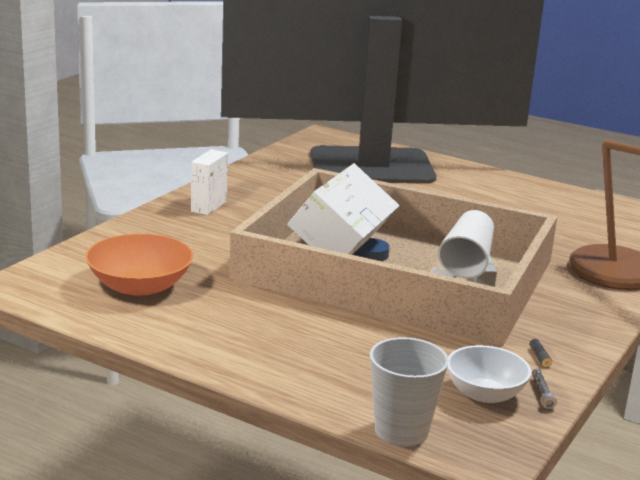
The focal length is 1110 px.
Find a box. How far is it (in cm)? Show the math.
Position in the image: (343, 212)
Edges: (316, 190), (368, 238)
Apparent span = √((368 − 316)² + (238 − 190)²) = 71 px
Real span ≈ 10.0 cm
Distance from the camera = focal length × real span / apparent span = 1110 × 10.0 / 71 = 156.3 cm
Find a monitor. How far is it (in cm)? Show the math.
Position in the image: (380, 70)
Edges: (221, 92), (531, 92)
Apparent span = 531 − 221 = 310 px
Real span ≈ 56.0 cm
Distance from the camera = focal length × real span / apparent span = 1110 × 56.0 / 310 = 200.5 cm
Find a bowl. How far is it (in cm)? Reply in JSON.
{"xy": [488, 373], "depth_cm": 136.8}
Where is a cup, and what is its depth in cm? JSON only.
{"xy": [466, 251], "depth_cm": 158.4}
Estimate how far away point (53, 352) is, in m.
2.853
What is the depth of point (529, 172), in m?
4.309
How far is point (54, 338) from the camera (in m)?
1.432
